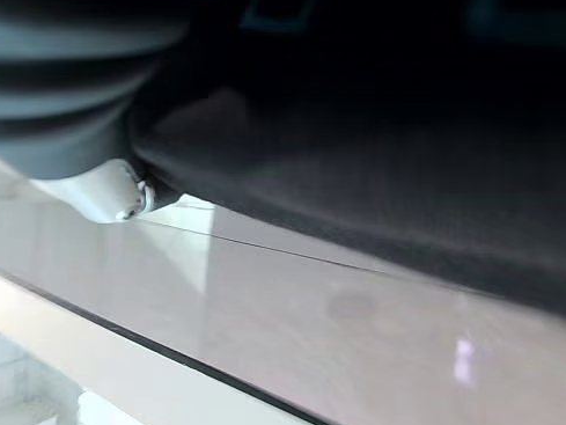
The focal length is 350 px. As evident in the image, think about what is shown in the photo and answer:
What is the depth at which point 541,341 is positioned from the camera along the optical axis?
0.13m

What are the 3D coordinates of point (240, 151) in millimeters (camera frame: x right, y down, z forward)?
(-10, -14, 79)

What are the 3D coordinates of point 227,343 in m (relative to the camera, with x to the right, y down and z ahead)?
(-0.030, 0.071, 0.190)

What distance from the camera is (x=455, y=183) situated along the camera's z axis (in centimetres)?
9.2

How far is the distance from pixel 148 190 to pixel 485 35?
0.09m

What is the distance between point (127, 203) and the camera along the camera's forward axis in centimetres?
8.8

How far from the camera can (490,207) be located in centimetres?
8.8

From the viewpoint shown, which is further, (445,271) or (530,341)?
(530,341)

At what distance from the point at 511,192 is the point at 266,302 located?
12.3 centimetres

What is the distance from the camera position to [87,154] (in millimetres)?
74

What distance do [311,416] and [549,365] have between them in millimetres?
101

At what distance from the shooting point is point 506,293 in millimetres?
89

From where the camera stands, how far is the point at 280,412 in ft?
0.57

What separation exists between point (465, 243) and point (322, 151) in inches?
1.56

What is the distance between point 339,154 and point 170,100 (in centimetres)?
4.4

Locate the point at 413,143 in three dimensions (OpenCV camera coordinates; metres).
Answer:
(0.036, -0.019, 0.097)

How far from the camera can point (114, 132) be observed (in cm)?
7.4

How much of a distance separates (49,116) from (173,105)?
26 mm

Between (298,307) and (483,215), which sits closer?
(483,215)

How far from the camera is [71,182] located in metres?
0.08
